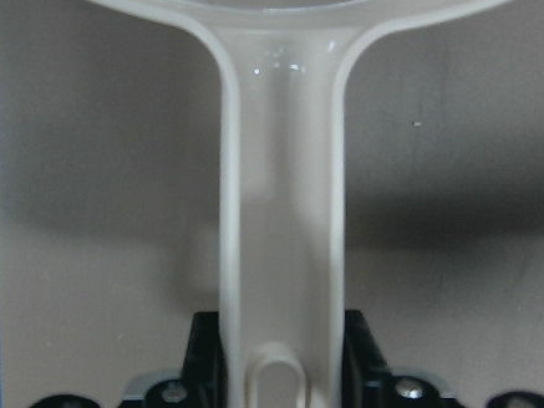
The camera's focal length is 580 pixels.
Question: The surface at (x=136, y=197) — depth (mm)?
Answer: Approximately 213 mm.

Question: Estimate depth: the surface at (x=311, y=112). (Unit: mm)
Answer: Maybe 152 mm.

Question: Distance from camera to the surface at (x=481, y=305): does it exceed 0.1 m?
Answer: yes

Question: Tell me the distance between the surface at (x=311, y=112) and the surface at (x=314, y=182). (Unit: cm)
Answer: Roughly 1.8 cm.

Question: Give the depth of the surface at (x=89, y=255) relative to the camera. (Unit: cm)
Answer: The surface at (x=89, y=255) sits about 21.6 cm away.

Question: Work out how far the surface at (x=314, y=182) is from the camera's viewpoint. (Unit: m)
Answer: It's about 0.152 m away.

